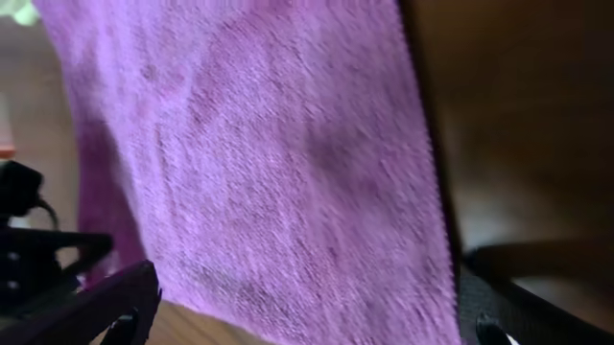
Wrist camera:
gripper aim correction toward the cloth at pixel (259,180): Left: 0.021 meters, up: 0.008 meters.
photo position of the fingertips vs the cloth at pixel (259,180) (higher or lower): Lower.
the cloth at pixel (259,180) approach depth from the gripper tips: 0.056 meters.
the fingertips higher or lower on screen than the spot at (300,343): Higher.
